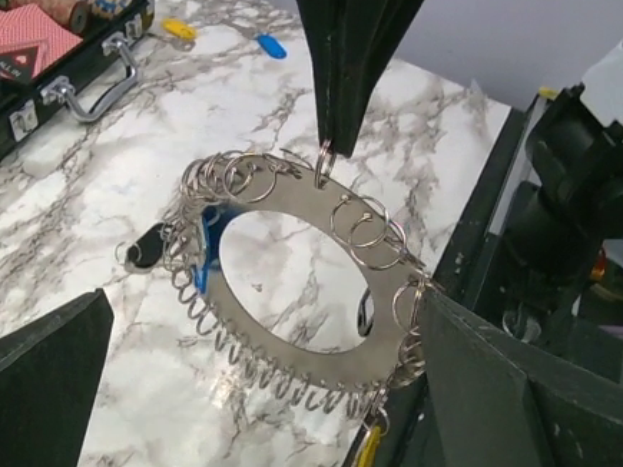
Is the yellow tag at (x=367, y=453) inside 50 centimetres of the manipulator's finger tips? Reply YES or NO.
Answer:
YES
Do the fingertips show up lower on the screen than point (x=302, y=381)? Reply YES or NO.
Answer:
NO
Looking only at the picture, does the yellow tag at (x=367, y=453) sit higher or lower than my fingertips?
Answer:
lower
